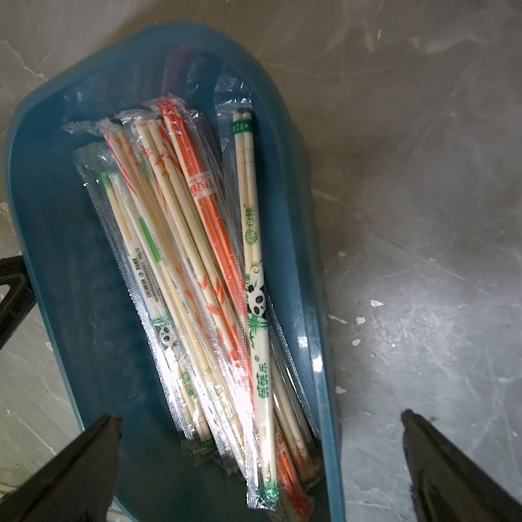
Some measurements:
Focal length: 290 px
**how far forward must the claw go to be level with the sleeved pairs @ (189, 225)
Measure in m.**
Roughly 0.096 meters ahead of the tips.

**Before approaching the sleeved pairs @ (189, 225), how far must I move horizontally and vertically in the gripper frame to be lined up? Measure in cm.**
It's 3.6 centimeters to the left and 3.0 centimeters up in the gripper's frame.

